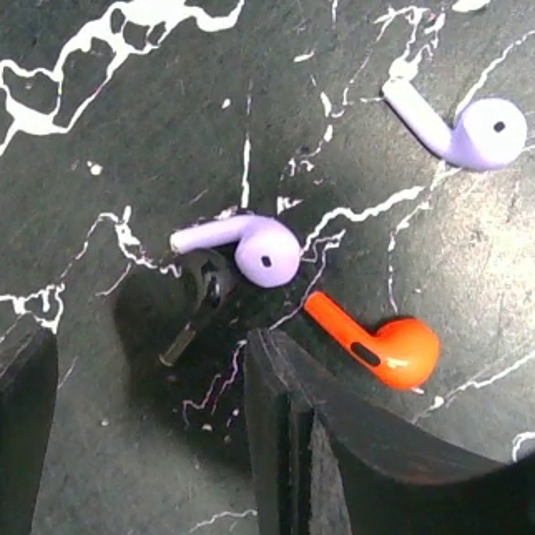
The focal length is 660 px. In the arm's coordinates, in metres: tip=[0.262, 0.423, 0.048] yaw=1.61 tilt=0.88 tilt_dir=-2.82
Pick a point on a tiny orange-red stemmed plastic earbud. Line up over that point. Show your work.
Tiny orange-red stemmed plastic earbud: at (401, 353)
Spot straight below the gripper: (183, 325)
Gap right in the picture ≈ 0.055 m
Gap up in the picture ≈ -0.002 m
Picture right, in the arm's axes = (cos(yaw), sin(yaw)) = (cos(1.61), sin(1.61)) = (-0.039, 0.999)
Picture up, in the arm's axes = (-sin(yaw), cos(yaw)) = (-0.999, -0.039)
Move = gap right × picture right + gap up × picture up = 0.055 × (-0.039, 0.999) + (-0.002) × (-0.999, -0.039) = (0.000, 0.055) m
Goal = tip + move = (0.262, 0.423) + (0.000, 0.055) = (0.262, 0.478) m
Distance to move = √(0.000² + 0.055²) = 0.055 m
Lined up before moving (within 0.02 m)? 0.055 ≥ 0.02, so no
